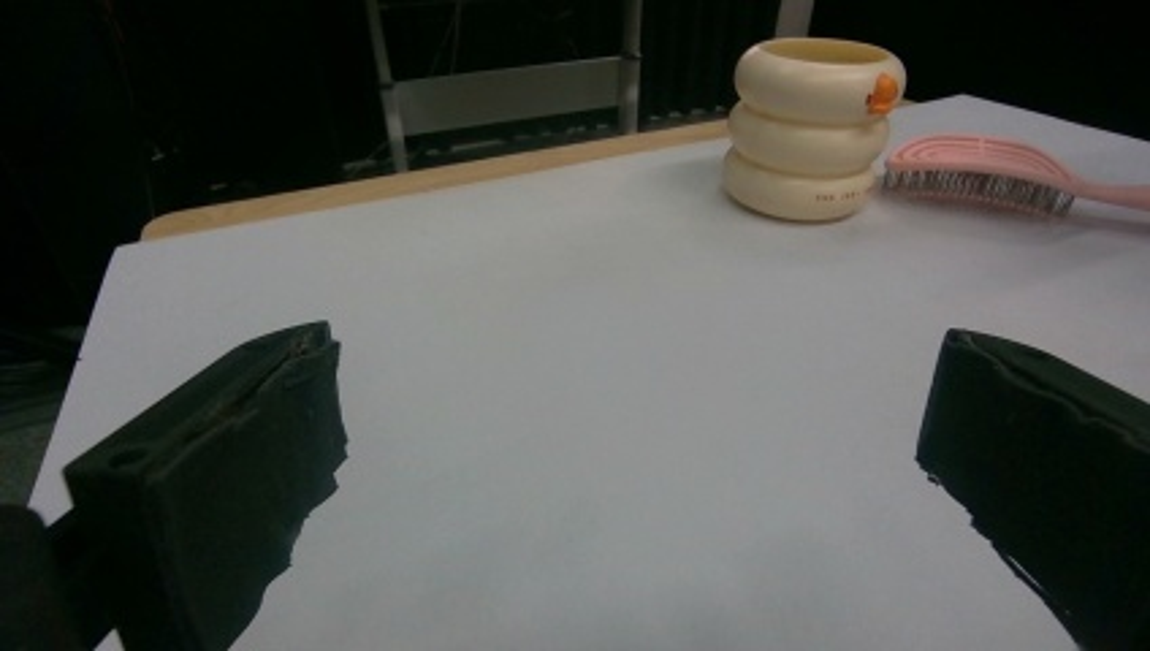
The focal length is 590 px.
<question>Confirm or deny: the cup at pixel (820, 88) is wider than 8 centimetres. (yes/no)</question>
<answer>Yes</answer>
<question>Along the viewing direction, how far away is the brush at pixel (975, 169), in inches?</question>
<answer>Approximately 15.1 inches</answer>
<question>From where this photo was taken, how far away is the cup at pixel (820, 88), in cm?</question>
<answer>Approximately 34.0 centimetres</answer>
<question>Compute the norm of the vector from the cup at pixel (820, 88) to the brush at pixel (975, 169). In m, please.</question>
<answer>Approximately 0.133 metres</answer>
